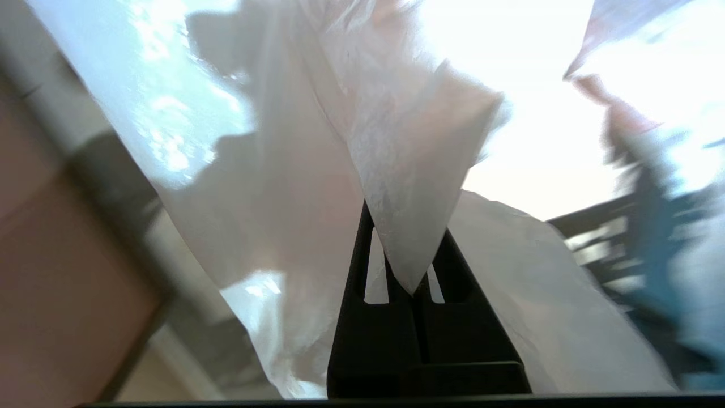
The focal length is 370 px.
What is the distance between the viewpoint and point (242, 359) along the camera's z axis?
28.07 inches
